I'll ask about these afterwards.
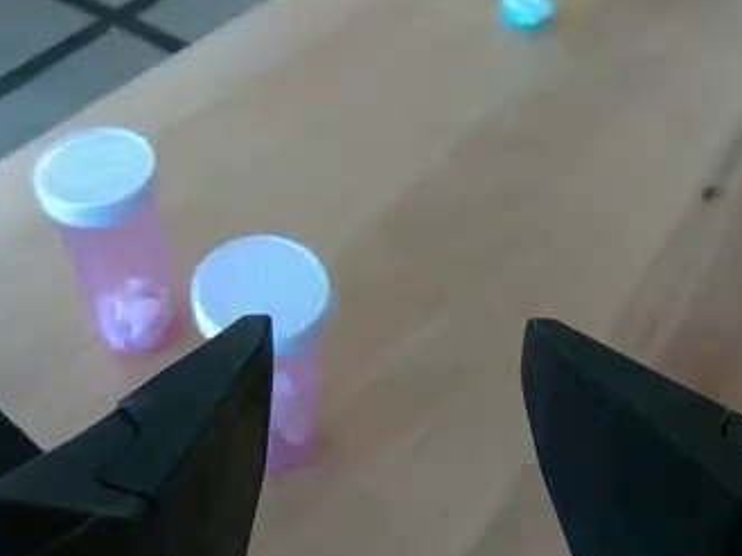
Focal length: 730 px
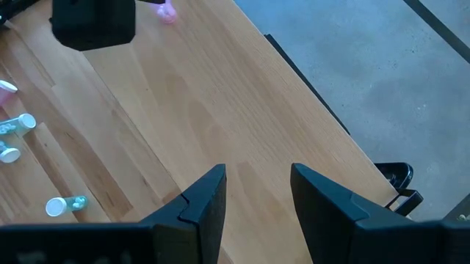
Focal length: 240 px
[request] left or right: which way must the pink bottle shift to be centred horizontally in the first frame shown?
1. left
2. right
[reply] 2
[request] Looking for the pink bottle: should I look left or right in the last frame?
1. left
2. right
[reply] 1
